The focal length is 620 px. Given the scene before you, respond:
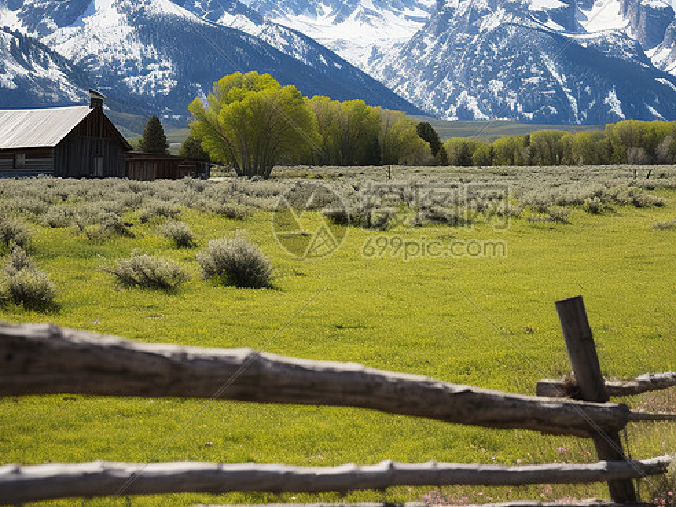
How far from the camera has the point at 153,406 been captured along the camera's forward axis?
317 inches

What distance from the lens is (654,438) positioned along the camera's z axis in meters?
6.13

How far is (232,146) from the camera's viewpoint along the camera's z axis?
5927cm

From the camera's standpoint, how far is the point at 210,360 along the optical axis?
106 inches

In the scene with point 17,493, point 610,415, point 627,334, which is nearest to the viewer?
point 17,493

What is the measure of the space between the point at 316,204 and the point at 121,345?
28.0 meters

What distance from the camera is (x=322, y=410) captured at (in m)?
8.43

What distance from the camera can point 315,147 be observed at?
6288cm

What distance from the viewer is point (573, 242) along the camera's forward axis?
22944 millimetres

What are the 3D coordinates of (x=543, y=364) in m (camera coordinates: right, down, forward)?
(3.22, 1.73, 9.53)

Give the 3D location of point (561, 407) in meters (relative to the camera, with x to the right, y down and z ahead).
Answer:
(1.45, 0.99, 3.94)

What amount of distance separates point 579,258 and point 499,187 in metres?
21.2

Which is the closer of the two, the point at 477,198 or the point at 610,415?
the point at 610,415

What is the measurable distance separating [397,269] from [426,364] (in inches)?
336

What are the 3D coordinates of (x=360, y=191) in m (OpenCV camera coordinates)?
(1.26, -3.33, 32.85)

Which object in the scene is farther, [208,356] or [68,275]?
[68,275]

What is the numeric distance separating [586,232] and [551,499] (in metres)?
21.8

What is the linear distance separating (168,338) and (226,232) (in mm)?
11695

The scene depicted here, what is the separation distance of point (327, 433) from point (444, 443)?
4.39 feet

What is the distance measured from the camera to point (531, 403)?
3800mm

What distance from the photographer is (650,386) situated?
15.7 ft

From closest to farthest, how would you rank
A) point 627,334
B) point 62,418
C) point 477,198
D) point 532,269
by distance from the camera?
point 62,418, point 627,334, point 532,269, point 477,198

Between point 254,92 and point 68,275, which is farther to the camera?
point 254,92
